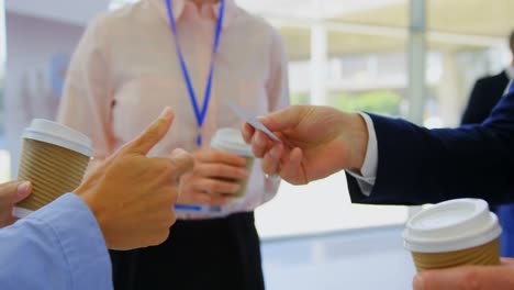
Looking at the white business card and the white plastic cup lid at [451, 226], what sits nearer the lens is the white plastic cup lid.
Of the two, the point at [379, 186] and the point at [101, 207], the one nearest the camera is the point at [101, 207].
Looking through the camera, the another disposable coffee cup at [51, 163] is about seven hundred ninety-six millimetres away.
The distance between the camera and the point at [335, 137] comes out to nine hundred twelve millimetres.
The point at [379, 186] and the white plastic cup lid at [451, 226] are two hundred thirty-two millimetres apart.
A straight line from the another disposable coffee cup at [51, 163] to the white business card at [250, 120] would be two hundred twenty-two millimetres long.
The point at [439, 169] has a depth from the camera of eight hundred ninety-one millimetres.
